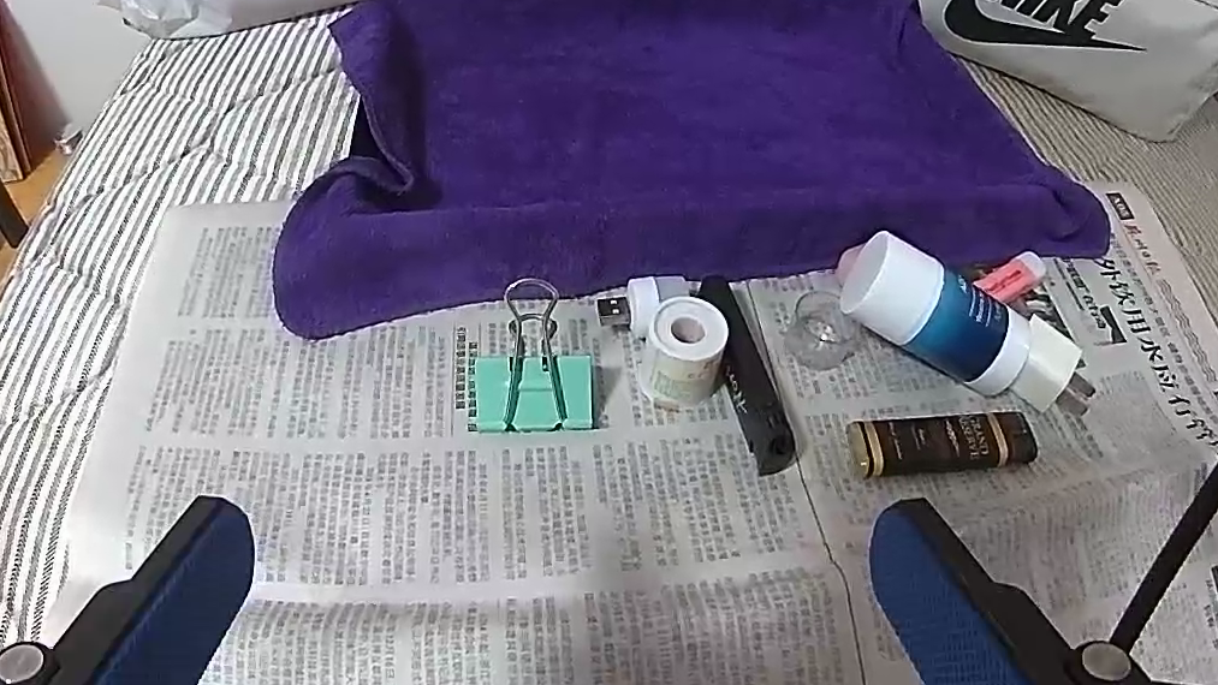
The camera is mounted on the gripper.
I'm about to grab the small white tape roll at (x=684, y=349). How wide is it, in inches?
Approximately 1.1 in.

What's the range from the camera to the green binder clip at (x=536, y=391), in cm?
Depth: 25.9 cm.

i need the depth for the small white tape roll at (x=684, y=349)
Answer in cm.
Around 25.1 cm.

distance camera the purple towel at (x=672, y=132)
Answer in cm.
36.9 cm from the camera.

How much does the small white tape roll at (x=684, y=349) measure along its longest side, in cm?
It measures roughly 4.1 cm.

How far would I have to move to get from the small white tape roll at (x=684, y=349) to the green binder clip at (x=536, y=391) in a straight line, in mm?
Close to 54 mm.

